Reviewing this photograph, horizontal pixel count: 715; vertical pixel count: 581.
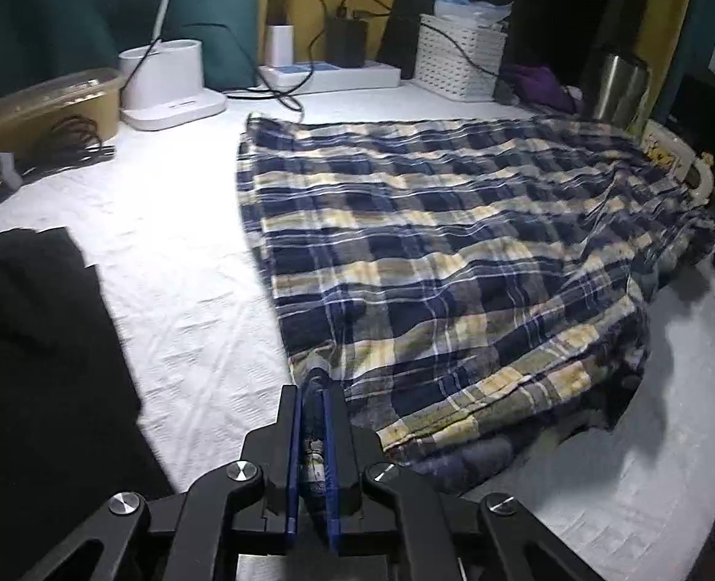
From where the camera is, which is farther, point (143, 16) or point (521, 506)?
point (143, 16)

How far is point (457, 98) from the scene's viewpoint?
1.505 feet

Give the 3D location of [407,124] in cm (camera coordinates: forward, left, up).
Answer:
(32.4, -4.9, 15.2)

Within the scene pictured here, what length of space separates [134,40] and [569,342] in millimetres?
455

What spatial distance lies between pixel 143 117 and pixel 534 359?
36.2cm

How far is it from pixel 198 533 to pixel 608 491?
166 mm

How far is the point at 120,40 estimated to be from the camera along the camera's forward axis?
27.6 centimetres

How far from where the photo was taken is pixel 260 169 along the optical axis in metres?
0.230

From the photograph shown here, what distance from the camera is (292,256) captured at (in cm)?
17.8

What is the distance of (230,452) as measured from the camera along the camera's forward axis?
0.117 metres

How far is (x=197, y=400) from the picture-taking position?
128mm

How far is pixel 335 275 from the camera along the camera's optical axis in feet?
0.566

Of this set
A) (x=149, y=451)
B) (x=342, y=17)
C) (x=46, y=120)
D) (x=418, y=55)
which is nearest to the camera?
(x=149, y=451)

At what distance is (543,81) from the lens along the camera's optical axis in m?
0.480

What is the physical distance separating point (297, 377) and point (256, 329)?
3.1 cm

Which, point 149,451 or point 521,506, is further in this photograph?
point 149,451

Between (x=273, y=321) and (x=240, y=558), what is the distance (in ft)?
0.324

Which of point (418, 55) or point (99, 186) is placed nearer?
point (99, 186)

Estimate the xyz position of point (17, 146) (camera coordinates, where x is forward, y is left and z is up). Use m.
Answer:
(0.198, 0.273, 0.125)

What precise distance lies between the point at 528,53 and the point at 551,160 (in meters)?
0.476

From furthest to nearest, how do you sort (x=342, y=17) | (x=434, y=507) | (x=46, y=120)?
(x=342, y=17), (x=46, y=120), (x=434, y=507)

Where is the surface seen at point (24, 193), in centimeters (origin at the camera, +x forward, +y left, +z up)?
(19.7, 24.9, 7.8)

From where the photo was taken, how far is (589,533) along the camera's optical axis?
0.110 metres
